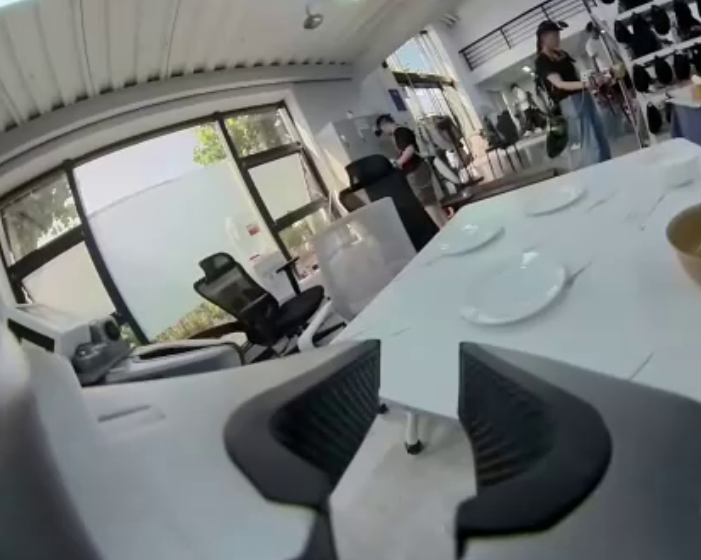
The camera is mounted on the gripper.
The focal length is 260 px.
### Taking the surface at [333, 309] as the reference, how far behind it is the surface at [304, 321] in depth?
around 0.68 meters

